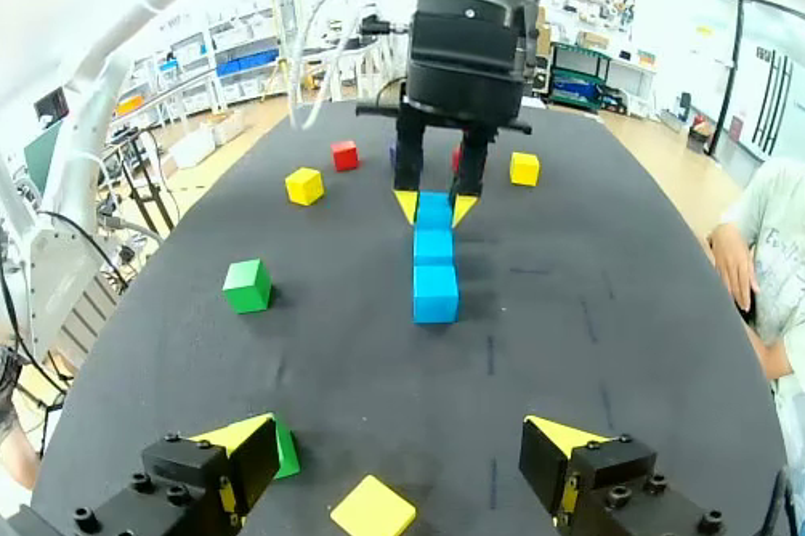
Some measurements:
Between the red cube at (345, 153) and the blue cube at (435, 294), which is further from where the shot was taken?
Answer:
red cube
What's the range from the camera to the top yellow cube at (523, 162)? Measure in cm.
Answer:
35.9
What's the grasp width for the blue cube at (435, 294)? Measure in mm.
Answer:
29
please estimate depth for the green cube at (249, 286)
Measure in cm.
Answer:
23.8
